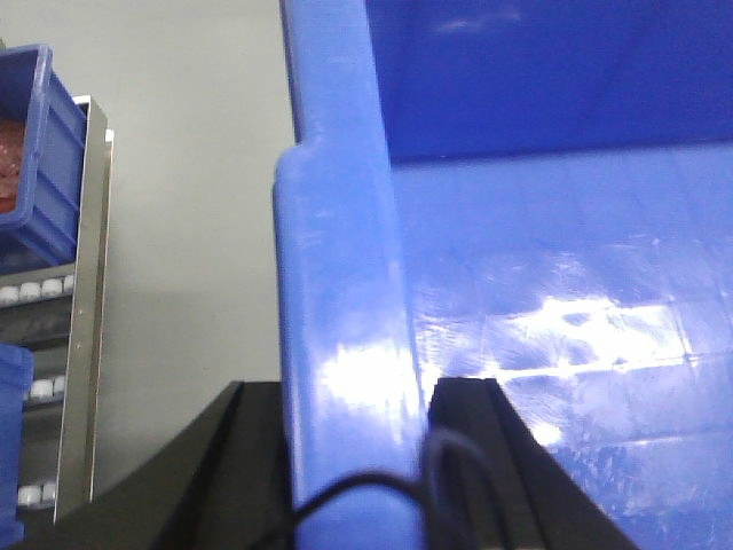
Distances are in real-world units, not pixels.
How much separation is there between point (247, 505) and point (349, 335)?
3.5 cm

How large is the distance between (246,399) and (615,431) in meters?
0.220

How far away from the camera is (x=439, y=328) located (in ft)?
0.935

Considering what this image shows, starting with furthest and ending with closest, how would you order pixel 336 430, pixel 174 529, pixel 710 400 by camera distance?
pixel 710 400
pixel 336 430
pixel 174 529

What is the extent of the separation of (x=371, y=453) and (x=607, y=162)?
278 mm

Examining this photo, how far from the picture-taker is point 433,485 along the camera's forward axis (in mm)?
97

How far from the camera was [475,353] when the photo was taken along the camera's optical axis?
0.889 feet

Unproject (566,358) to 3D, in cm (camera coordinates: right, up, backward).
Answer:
(10.3, -5.2, -27.5)

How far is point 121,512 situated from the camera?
0.235 feet

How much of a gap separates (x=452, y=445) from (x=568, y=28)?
0.211m

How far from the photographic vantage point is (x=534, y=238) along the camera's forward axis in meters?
0.295

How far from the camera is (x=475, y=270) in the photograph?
0.288 metres

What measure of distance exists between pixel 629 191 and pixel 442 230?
10.8 centimetres

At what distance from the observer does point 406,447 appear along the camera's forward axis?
0.097m

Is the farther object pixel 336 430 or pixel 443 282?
pixel 443 282

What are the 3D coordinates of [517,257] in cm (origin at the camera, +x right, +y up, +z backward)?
(8.4, -0.3, -29.1)

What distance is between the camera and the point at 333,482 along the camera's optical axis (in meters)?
0.092

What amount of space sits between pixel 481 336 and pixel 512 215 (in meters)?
0.068

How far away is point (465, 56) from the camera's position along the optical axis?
0.823 feet

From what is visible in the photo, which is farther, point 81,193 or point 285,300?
point 81,193

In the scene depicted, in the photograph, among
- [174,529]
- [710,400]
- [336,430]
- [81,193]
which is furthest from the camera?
[81,193]

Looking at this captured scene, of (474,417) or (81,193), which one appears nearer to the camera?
(474,417)

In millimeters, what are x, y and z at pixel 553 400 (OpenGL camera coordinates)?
(96, -71, -271)
